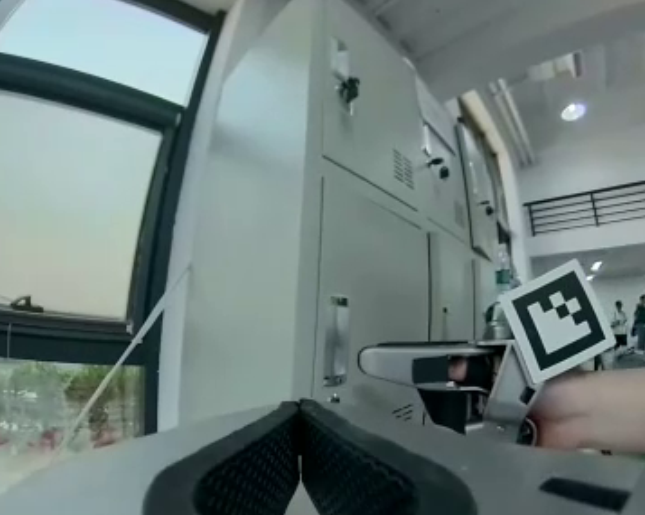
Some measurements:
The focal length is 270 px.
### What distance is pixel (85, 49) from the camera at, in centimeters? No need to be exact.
It's roughly 69 centimeters from the lens.

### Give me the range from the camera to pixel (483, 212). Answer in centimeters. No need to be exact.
I'd estimate 82 centimeters.

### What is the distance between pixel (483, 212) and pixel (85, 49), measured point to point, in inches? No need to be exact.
62 inches

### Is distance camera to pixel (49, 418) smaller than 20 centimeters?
No

